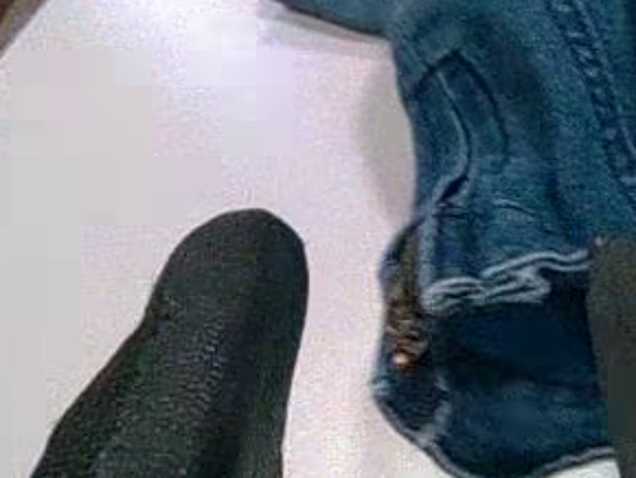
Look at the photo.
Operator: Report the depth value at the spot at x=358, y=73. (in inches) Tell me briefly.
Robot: From the viewpoint of this photo, the spot at x=358, y=73 is 12.3 inches away.
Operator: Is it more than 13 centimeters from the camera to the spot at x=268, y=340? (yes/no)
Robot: no
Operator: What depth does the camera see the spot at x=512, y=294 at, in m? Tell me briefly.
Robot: The spot at x=512, y=294 appears at a camera distance of 0.150 meters.
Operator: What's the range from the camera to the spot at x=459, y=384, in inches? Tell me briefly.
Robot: Relative to the camera, the spot at x=459, y=384 sits at a depth of 6.5 inches.
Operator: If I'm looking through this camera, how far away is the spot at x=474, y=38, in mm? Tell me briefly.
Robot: From the lens, the spot at x=474, y=38 is about 186 millimeters away.
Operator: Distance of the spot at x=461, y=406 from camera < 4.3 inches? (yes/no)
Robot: no
